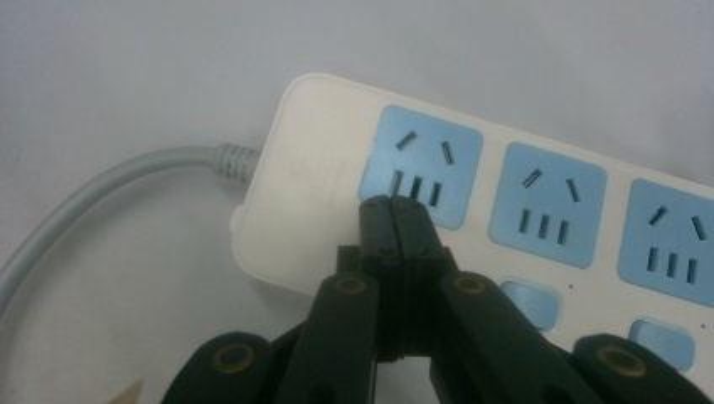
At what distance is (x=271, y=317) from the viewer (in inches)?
5.40

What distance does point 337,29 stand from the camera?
158 millimetres

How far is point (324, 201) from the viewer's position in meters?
0.12

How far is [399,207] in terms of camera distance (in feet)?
0.30

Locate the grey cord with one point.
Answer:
(93, 191)

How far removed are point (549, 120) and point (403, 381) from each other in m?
0.12

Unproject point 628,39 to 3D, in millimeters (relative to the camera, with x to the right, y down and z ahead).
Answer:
(122, -73, 163)

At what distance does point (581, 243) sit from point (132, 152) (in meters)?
0.17

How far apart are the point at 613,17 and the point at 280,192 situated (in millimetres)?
169

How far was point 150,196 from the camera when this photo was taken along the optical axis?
143mm

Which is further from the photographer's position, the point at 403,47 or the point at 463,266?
the point at 403,47

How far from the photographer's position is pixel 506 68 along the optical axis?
0.16 metres

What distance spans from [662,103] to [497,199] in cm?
10.7

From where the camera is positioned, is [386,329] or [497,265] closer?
[386,329]

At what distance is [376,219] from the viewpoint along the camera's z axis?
8.6 centimetres

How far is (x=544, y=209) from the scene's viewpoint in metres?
0.12

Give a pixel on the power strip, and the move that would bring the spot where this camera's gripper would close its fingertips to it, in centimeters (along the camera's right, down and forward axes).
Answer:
(539, 194), offset (5.0, -0.9, 0.5)

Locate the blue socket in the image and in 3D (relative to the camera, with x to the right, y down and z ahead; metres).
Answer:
(421, 165), at (0.021, -0.012, 0.118)

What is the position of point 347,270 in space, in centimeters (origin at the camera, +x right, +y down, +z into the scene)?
(-0.2, 1.6, 8.3)

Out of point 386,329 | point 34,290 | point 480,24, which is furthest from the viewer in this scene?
point 480,24
